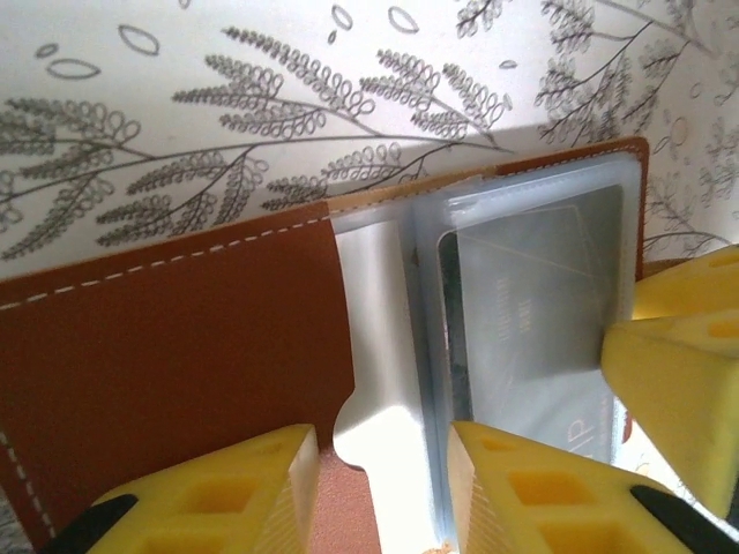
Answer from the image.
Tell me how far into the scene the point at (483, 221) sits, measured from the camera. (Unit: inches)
3.6 in
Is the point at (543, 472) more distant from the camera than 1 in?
yes
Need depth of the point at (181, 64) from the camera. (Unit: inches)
2.8 in
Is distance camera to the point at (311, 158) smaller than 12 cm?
yes
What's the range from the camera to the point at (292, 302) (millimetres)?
80 mm
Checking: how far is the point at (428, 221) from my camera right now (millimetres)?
88 mm
